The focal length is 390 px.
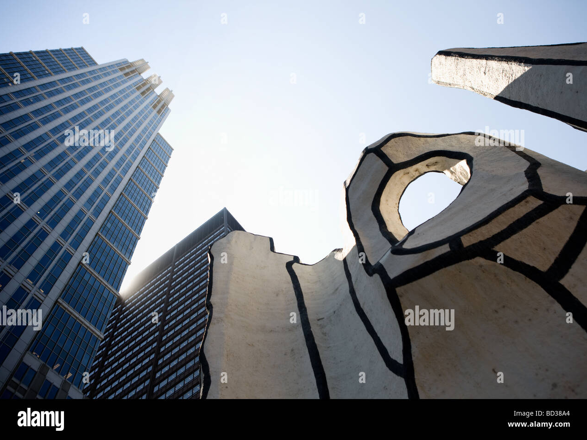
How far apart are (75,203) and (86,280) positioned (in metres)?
10.3

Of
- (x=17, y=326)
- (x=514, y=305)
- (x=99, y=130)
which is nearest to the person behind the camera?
(x=514, y=305)

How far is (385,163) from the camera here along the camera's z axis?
5831mm

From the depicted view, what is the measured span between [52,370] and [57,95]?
41082 millimetres

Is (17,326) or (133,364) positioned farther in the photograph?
(133,364)

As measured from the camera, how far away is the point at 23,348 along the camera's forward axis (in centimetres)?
3505

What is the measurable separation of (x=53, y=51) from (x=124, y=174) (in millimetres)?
25931

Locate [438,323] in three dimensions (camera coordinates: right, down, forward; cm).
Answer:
(139, 100, 374)

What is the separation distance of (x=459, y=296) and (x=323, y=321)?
7.96 ft

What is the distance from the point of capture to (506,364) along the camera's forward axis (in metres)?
3.39

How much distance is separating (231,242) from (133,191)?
6871 centimetres

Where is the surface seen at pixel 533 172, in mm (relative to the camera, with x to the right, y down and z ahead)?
(2464, -489, 3998)

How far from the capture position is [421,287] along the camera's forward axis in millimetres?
3808

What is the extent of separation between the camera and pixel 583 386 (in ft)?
9.86

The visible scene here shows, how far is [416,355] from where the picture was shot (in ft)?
12.1

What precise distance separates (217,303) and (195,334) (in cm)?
4672

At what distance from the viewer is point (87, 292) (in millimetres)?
47738

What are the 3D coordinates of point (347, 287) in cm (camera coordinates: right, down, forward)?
(80, 100, 576)

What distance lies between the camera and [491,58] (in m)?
5.99

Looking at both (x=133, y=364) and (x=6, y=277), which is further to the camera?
(x=133, y=364)

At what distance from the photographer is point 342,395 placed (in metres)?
4.53

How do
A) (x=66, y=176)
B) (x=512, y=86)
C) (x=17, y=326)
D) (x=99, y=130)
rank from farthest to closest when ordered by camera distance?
1. (x=99, y=130)
2. (x=66, y=176)
3. (x=17, y=326)
4. (x=512, y=86)

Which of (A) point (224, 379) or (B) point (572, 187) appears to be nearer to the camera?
(B) point (572, 187)
